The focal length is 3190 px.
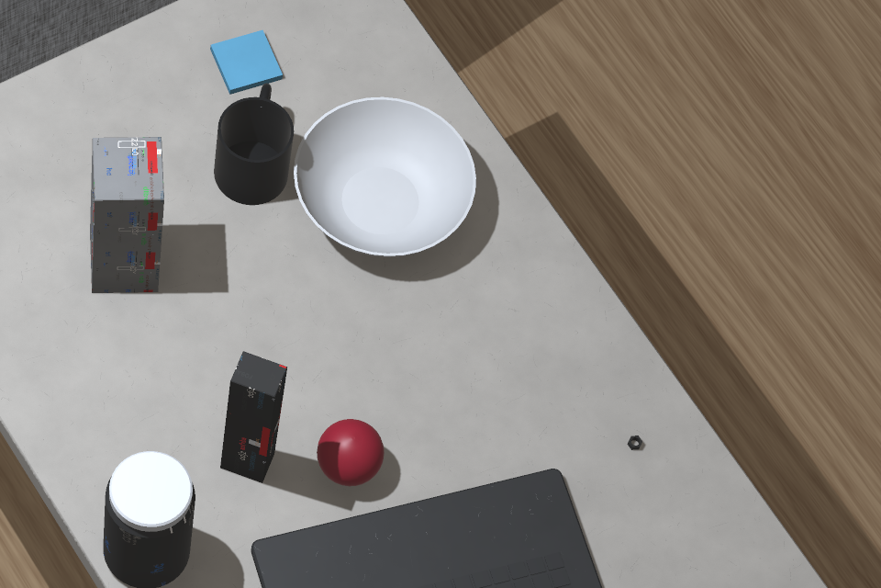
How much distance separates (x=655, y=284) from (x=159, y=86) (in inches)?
41.29

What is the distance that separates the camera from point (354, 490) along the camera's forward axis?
3.18m

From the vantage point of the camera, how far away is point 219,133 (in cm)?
325.5

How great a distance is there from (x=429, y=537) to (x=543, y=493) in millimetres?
127

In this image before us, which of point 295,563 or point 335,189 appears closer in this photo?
point 295,563

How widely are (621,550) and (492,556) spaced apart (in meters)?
0.13

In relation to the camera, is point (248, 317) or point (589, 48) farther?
point (589, 48)

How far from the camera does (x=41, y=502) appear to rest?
3981mm

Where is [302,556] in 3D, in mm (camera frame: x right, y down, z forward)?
(-135, 257, 3129)

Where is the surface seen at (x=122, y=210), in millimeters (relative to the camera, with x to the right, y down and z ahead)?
(-309, -81, 3106)

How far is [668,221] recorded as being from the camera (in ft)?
14.01

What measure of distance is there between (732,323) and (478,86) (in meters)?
0.48

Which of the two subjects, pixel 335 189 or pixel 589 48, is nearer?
pixel 335 189

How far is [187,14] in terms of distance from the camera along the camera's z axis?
3.42 m

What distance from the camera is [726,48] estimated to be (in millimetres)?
4411

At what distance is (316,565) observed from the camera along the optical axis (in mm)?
3126

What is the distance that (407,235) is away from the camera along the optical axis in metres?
3.32
